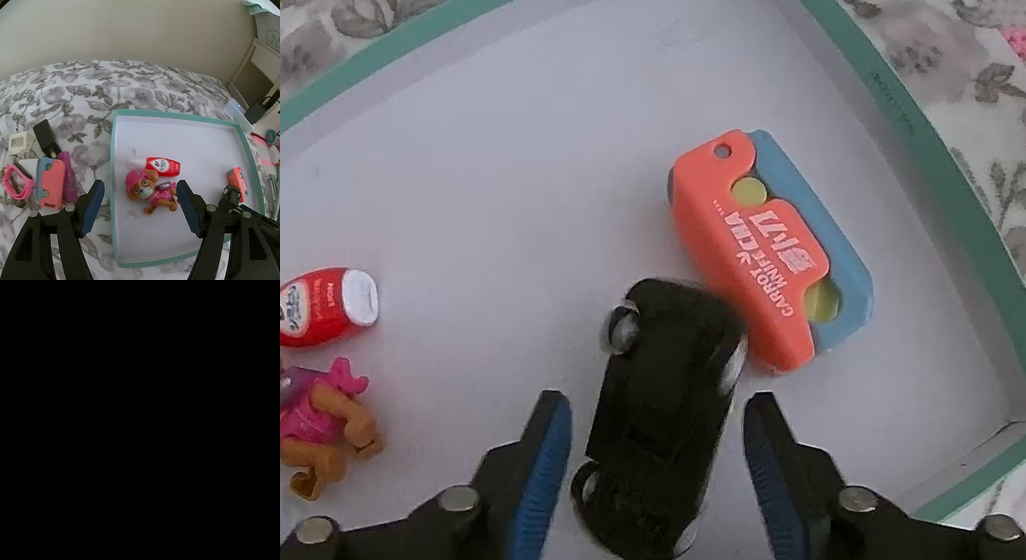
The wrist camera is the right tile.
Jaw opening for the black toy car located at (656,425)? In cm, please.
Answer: Roughly 3.1 cm.
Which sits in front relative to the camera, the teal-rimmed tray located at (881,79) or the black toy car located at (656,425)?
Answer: The black toy car.
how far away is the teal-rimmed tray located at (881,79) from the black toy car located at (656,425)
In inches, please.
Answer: Roughly 5.1 in.
